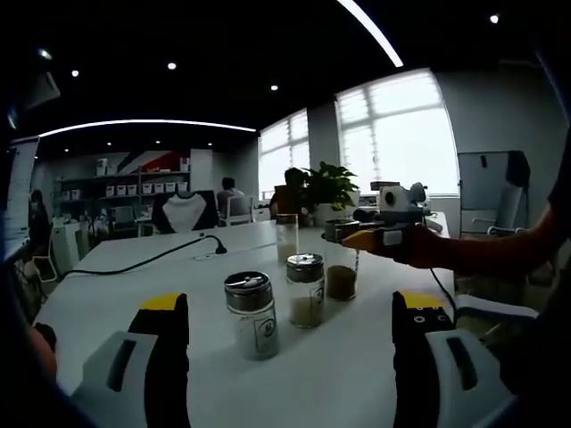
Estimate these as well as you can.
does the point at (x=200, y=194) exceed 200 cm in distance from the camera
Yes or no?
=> no
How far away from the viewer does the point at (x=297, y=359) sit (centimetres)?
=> Estimated at 14.6 cm.
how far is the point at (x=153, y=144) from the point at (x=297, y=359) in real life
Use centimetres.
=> It's about 552.6 cm.
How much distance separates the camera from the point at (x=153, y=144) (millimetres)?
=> About 3729 mm from the camera.
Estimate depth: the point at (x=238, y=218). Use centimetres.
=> Depth: 262.9 cm.
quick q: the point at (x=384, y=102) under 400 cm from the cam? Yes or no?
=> yes
